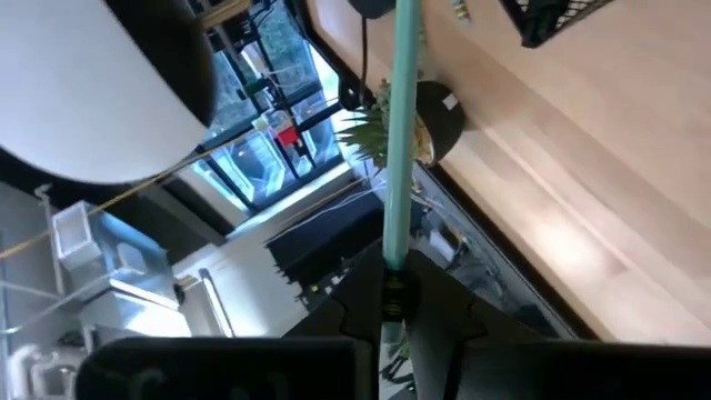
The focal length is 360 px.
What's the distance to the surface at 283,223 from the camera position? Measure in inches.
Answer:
199.1
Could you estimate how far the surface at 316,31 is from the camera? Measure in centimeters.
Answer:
72.2
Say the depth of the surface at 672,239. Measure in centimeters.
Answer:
25.9
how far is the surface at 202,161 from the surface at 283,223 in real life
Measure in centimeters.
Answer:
138.3
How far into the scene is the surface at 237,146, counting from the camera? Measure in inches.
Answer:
170.2
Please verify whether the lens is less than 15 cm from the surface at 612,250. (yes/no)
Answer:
no
